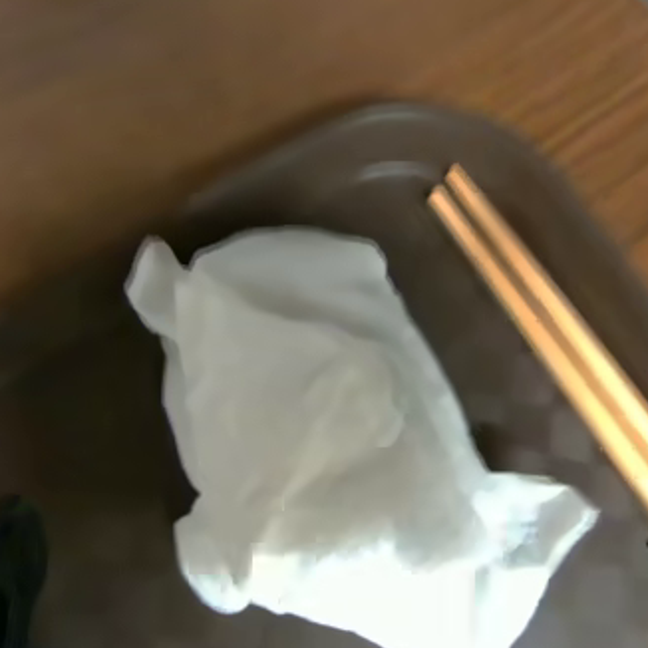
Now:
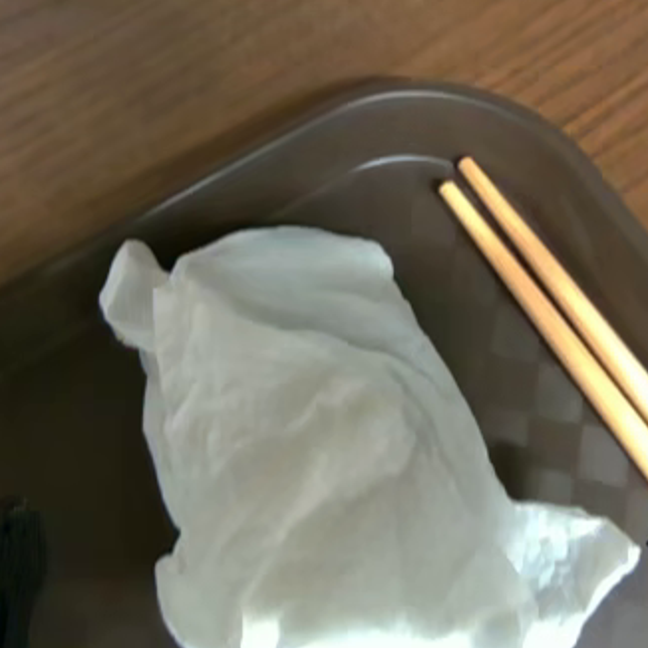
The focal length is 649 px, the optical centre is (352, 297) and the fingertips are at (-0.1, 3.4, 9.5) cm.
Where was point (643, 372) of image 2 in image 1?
[608, 363]
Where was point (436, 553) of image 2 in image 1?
[422, 514]
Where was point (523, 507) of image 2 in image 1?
[497, 476]
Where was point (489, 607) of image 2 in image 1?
[467, 561]
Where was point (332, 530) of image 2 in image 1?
[331, 493]
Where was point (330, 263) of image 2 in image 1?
[331, 261]
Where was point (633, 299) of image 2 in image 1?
[600, 297]
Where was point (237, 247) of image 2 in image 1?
[248, 247]
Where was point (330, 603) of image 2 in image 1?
[330, 555]
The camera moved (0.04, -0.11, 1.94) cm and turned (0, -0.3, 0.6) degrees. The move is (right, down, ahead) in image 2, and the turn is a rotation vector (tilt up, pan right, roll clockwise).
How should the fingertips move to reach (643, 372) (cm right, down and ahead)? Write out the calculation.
Match in image 1: (608, 363)
Lens distortion: small
Without the rotation = (608, 363) rotated by (0, 0.3, -0.6) degrees = (613, 360)
Disparity in x = 613 - 643 = -30 px
Pixels from centre = 613 - 352 = 261 px
Depth = (focal length · move right - pixels from centre · move ahead) / disparity = (649 · 0.04 - 261 · 1.94) / (-30) = (25.96 - 506.34) / (-30) = -480.38 / (-30) = 16.0 cm
Right of the camera = (x - centre x) · depth / focal length = (643 - 352) · 16.0 / 649 = 7.2 cm
Down from the camera = (y - centre y) · depth / focal length = (372 - 297) · 16.0 / 649 = 1.8 cm
From the fingertips = (right, down, depth) - fingertips = (7.2, 1.8, 16.0) - (-0.1, 3.4, 9.5) = (7.3, -1.6, 6.5) cm
Would the fingertips close on that exact spot? no
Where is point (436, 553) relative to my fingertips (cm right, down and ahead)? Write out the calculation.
Match in image 1: (422, 514)
Lens distortion: small
Without the rotation = (422, 514) rotated by (0, 0.3, -0.6) degrees = (428, 513)
Disparity in y = 513 - 553 = -40 px
Pixels from centre = 513 - 297 = 216 px
Depth = (focal length · move down - pixels from centre · move ahead) / disparity = (649 · (-0.11) - 216 · 1.94) / (-40) = (-71.39 - 419.04) / (-40) = -490.43 / (-40) = 12.3 cm
Right of the camera = (x - centre x) · depth / focal length = (436 - 352) · 12.3 / 649 = 1.6 cm
Down from the camera = (y - centre y) · depth / focal length = (553 - 297) · 12.3 / 649 = 4.9 cm
From the fingertips = (right, down, depth) - fingertips = (1.6, 4.9, 12.3) - (-0.1, 3.4, 9.5) = (1.7, 1.5, 2.8) cm
Would the fingertips close on that exact spot? no
